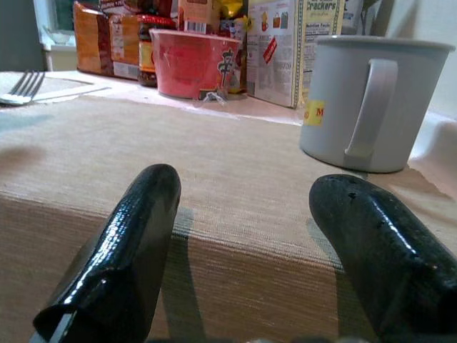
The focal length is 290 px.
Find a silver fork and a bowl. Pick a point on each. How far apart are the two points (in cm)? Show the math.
Silver fork: at (21, 94), depth ≈ 30.3 cm
Bowl: at (194, 63), depth ≈ 38.2 cm
Gap across the image ≈ 18.4 cm
Depth gap = 38.2 - 30.3 = 7.9 cm
Straight-line distance = √(gap across the image² + depth gap²) = √(18.4² + 7.9²) = 20.0 cm
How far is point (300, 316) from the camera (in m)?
0.101
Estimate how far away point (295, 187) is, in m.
0.154
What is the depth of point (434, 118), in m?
0.237
